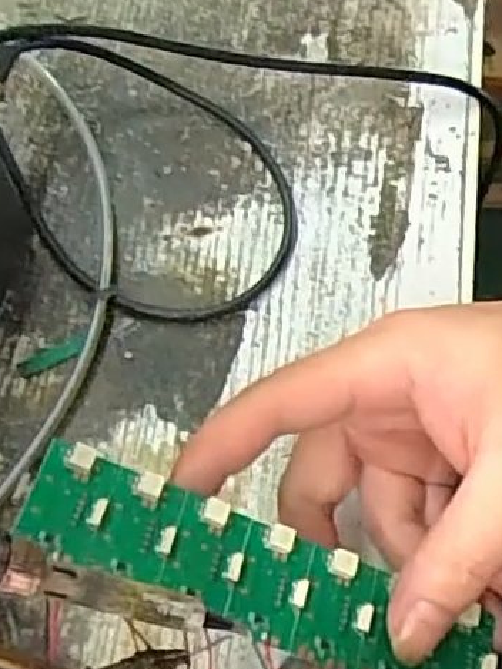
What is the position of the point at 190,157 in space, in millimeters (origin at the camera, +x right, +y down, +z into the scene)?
(-26, -76, 370)

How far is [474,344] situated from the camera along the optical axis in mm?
244

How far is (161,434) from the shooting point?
321 mm

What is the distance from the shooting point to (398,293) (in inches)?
13.52

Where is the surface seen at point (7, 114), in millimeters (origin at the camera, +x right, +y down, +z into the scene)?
(-107, -96, 376)

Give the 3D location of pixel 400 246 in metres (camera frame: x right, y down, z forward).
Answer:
(0.061, -0.036, 0.352)

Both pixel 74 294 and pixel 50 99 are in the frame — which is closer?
pixel 74 294

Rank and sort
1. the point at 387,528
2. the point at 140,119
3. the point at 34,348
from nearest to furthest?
the point at 387,528, the point at 34,348, the point at 140,119

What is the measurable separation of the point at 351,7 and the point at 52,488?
27.6 cm

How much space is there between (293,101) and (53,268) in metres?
0.13

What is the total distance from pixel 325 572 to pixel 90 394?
0.12m

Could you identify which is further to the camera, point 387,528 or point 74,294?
point 74,294

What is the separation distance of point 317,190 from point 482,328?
0.14m

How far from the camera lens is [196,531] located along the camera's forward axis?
0.24m

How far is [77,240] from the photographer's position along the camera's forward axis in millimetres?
351

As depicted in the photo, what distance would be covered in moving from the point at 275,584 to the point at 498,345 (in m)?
0.09

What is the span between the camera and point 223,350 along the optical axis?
0.33 metres

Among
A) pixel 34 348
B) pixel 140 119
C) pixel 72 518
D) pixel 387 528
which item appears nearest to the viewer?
pixel 72 518

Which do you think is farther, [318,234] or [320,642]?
[318,234]

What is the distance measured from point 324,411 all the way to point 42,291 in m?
0.15

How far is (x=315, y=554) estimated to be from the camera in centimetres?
25.1

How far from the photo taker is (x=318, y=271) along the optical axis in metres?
0.35

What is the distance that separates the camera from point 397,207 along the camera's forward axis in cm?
35.9
